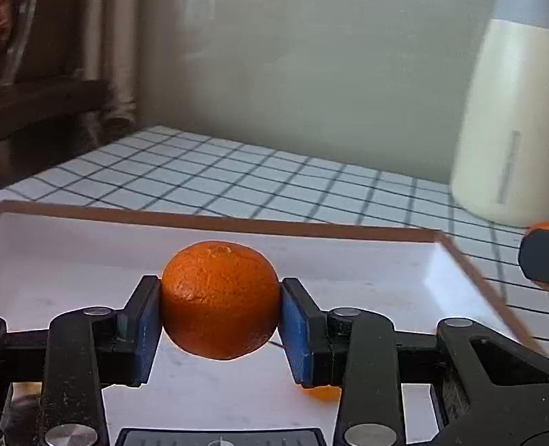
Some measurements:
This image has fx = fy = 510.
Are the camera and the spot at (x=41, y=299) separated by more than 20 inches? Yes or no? No.
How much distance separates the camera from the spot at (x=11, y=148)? 22.5 inches.
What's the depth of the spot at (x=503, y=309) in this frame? 11.5 inches.
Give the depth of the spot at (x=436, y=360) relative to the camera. 3.8 inches.
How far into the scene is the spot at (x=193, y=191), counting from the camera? 20.6 inches.
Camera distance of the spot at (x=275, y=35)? 26.4 inches.
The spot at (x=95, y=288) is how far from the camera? 13.0 inches.
